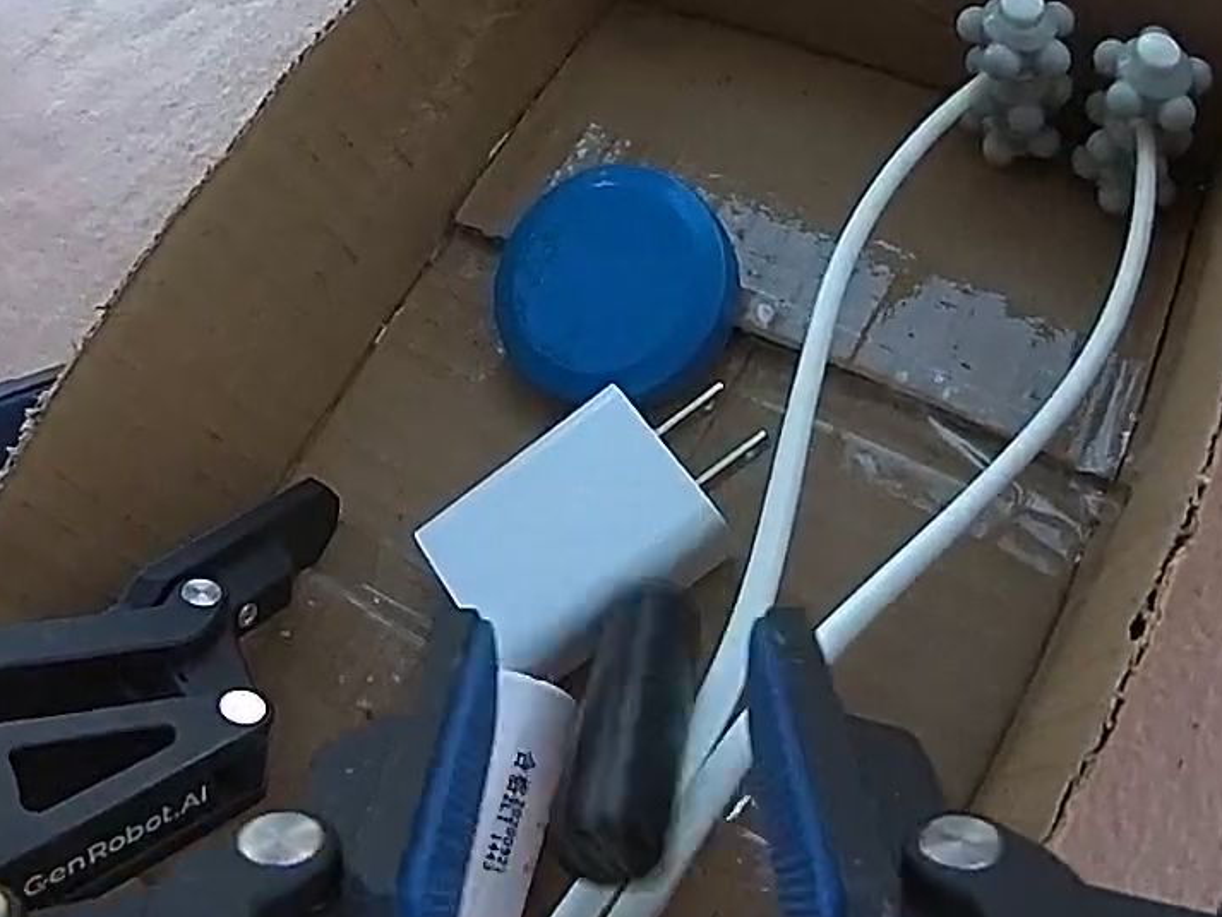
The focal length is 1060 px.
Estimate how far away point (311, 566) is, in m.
0.208
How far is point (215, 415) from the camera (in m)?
0.202
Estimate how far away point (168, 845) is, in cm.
13.4
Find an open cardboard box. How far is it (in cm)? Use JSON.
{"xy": [1216, 379], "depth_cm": 13.6}
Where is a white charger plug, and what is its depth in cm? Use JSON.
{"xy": [581, 533], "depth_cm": 18.0}
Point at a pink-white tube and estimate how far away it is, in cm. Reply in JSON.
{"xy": [521, 808], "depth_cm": 15.9}
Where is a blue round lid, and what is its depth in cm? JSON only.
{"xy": [616, 285], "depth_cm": 20.6}
